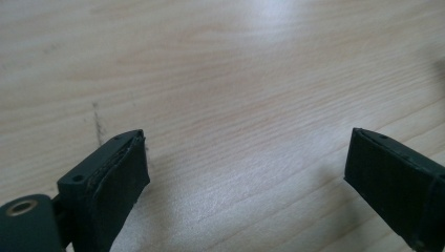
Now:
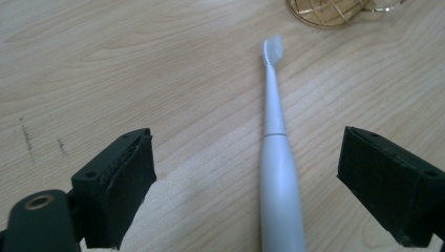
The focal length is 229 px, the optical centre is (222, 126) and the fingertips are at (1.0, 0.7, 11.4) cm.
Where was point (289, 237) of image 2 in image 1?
out of view
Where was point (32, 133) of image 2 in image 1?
[106, 126]
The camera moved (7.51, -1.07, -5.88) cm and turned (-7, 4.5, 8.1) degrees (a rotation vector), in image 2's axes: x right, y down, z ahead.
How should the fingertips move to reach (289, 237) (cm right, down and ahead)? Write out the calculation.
Same point in image 1: out of view, so can't triangulate
Depth ≈ 13.1 cm
Right of the camera ≈ 3.8 cm
Down from the camera ≈ 6.5 cm
Offset = (right, down, depth) − fingertips = (3.8, 6.5, 13.1) − (1.0, 0.7, 11.4) = (2.8, 5.8, 1.7) cm
Is that point where the fingertips would close? no
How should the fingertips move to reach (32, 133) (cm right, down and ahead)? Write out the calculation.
Same point in image 1: (106, 126)
Lens distortion: small
Without the rotation = (106, 126) rotated by (7, -4.5, -8.1) degrees = (81, 116)
Parallax in x = 81 − 32 = 49 px
Pixels from centre = 81 − 222 = -141 px
Depth = (focal length × move right − pixels from centre × move ahead) ÷ parallax = (229 × 7.51 − (-141) × (-5.88)) ÷ 49 = (1719.79 − 829.08) ÷ 49 = 890.71 ÷ 49 = 18.2 cm
Right of the camera ≈ -15.4 cm
Down from the camera ≈ 0.6 cm
Offset = (right, down, depth) − fingertips = (-15.4, 0.6, 18.2) − (1.0, 0.7, 11.4) = (-16.4, -0.1, 6.8) cm
Is that point where the fingertips would close? no
